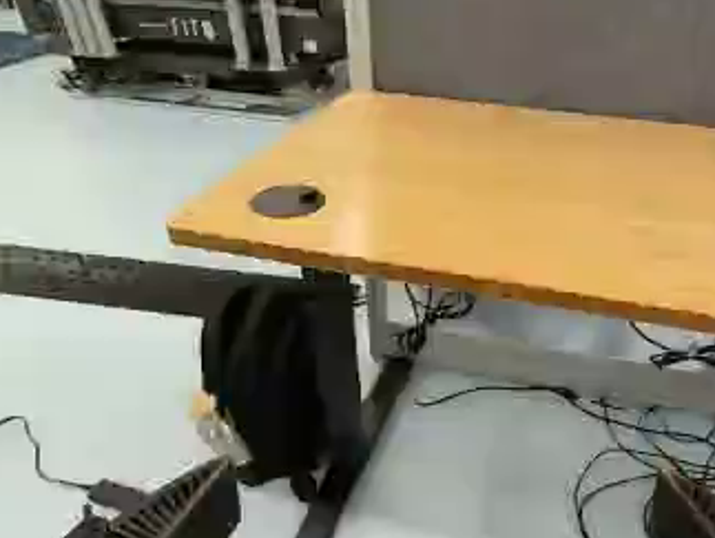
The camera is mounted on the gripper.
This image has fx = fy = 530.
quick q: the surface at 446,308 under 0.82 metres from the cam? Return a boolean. false
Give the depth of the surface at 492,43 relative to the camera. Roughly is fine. It's 101 centimetres away.
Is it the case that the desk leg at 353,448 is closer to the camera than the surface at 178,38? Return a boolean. true
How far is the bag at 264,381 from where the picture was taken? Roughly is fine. Estimated at 103 centimetres.
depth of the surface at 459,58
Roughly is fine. About 105 centimetres from the camera.
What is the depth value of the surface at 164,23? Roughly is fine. Roughly 332 centimetres.
